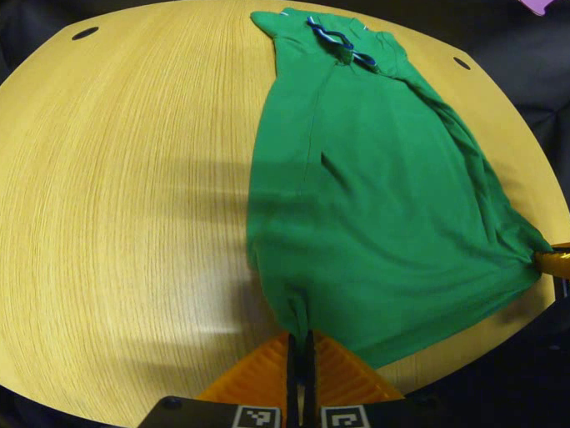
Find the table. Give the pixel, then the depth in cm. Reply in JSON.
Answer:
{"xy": [107, 198], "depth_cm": 16.6}

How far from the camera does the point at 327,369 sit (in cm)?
9.8

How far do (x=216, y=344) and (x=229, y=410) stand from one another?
0.287 ft

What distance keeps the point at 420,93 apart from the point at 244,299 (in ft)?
1.099

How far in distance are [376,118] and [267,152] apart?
0.413ft

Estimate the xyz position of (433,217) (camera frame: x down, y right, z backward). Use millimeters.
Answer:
(2, 128, -204)

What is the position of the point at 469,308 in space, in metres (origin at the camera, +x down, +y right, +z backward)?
(0.089, 0.155, -0.173)

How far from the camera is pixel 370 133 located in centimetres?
23.2

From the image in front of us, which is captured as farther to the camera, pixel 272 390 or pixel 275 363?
pixel 275 363

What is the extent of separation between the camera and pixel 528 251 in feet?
0.669

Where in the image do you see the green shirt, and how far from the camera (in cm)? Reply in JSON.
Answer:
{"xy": [357, 198], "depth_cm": 19.7}

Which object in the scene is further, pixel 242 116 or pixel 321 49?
pixel 321 49

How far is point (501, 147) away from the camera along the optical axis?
0.997 ft

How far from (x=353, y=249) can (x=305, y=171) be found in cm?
7.6

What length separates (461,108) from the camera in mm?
317

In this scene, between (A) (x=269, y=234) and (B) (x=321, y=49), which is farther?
(B) (x=321, y=49)

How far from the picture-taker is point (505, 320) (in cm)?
18.1

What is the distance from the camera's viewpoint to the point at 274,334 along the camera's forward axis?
5.93 inches

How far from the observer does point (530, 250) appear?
204 millimetres
